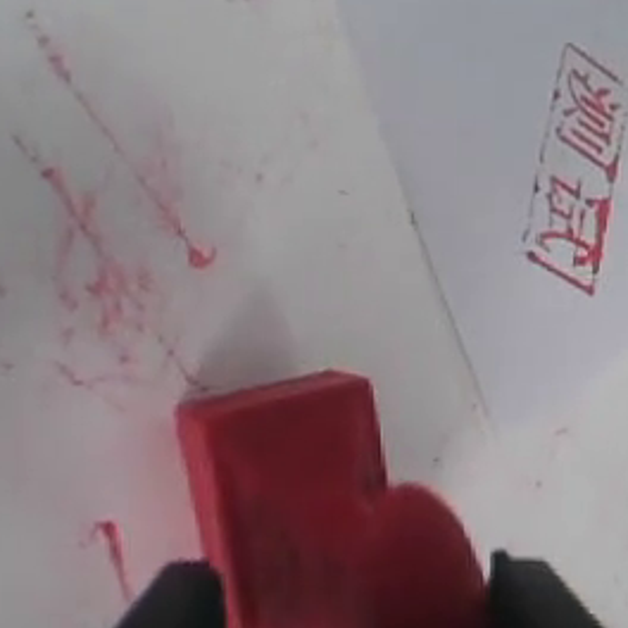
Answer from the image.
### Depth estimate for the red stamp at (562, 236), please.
20.0 cm

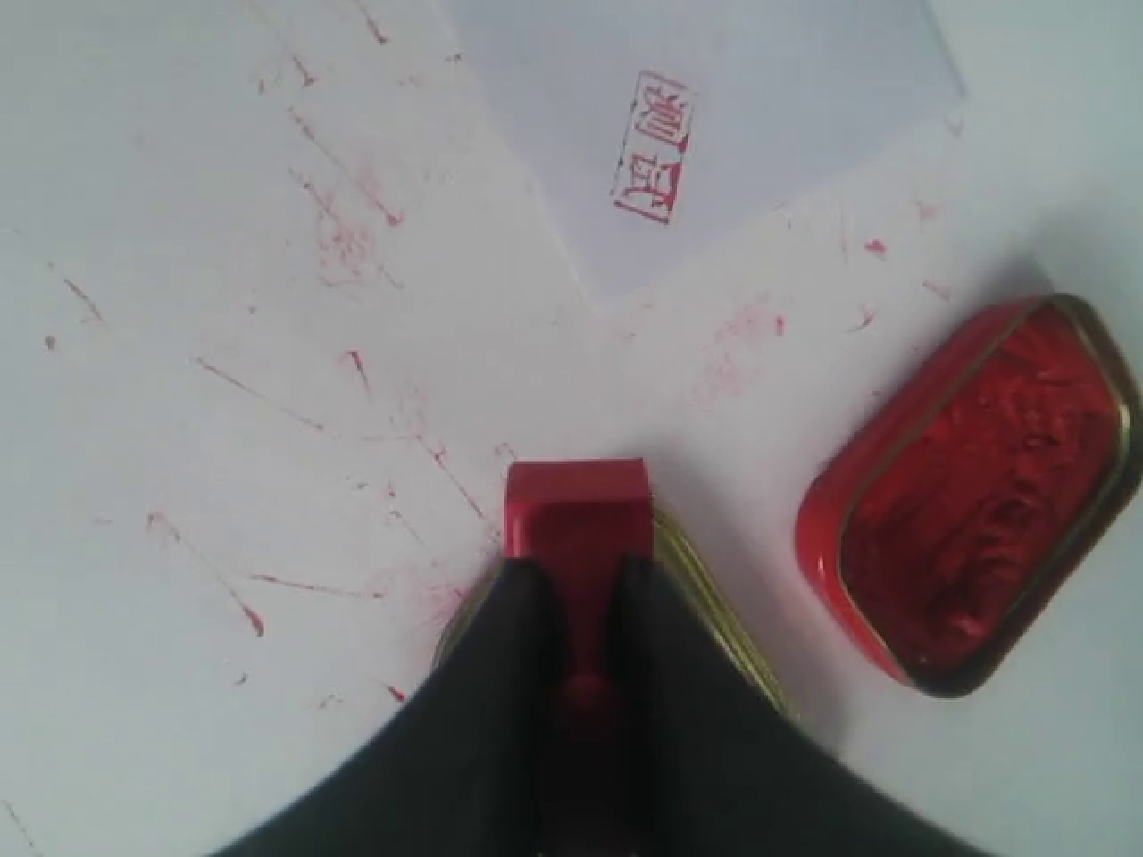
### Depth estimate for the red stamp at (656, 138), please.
25.8 cm

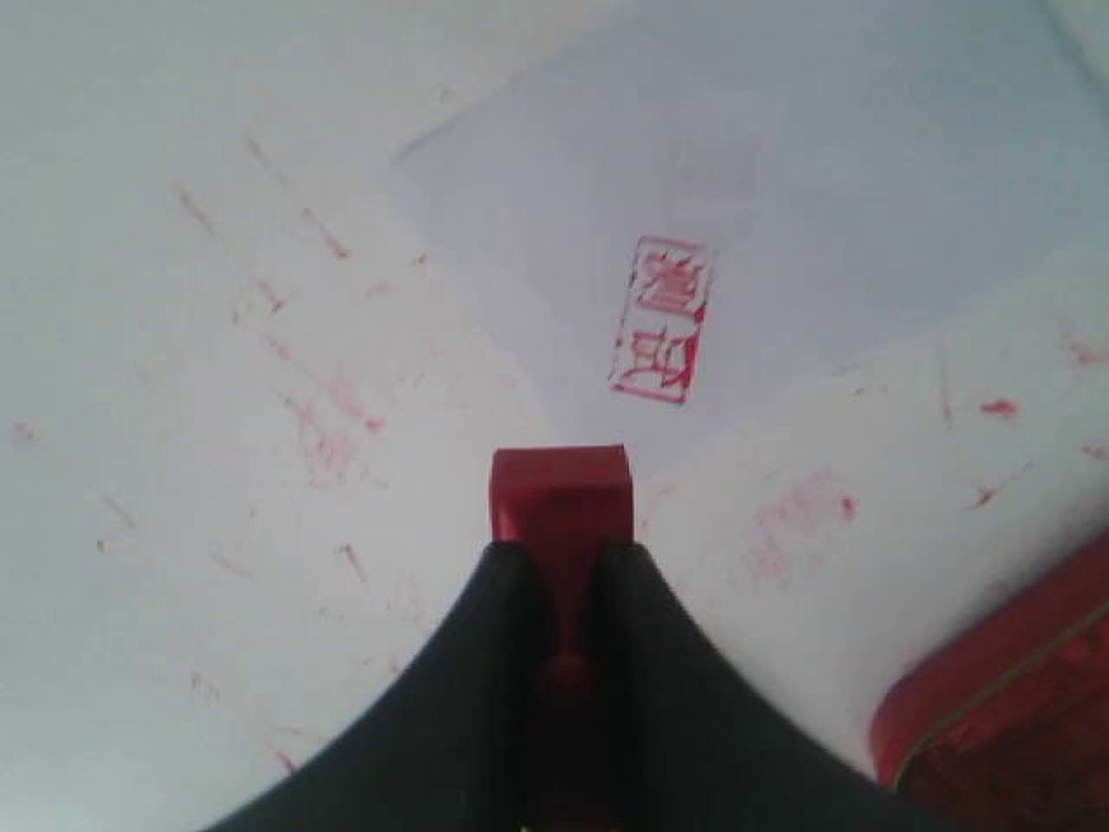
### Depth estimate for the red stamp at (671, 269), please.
20.9 cm

